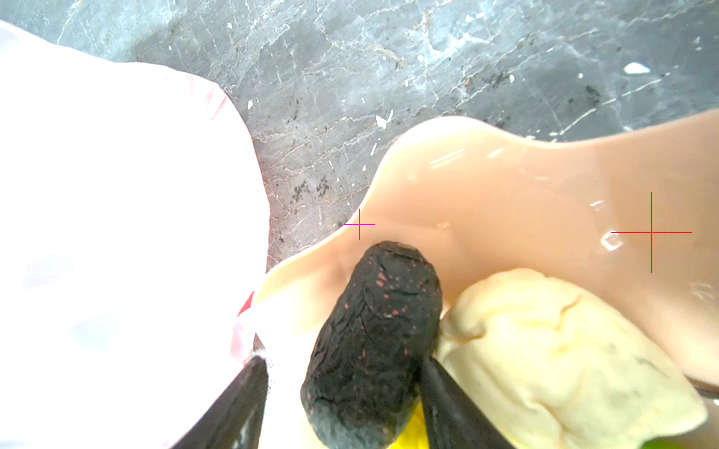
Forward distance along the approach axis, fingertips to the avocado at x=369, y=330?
6 millimeters
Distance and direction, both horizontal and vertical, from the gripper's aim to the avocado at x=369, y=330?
right by 11 millimeters, up by 11 millimeters
